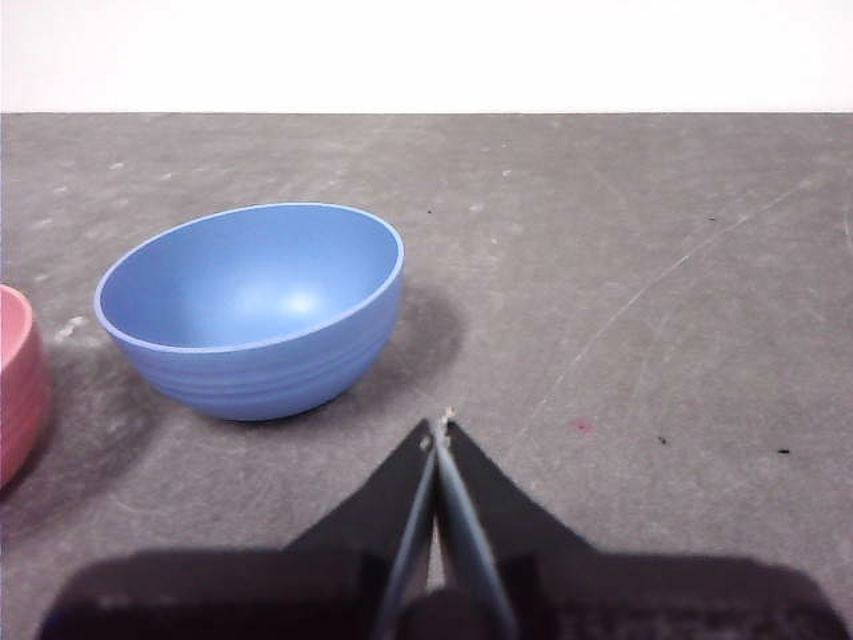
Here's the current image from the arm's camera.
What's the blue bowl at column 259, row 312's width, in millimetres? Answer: 135mm wide.
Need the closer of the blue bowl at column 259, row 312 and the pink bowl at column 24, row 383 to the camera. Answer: The pink bowl, I think.
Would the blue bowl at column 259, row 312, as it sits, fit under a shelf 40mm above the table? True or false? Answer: false
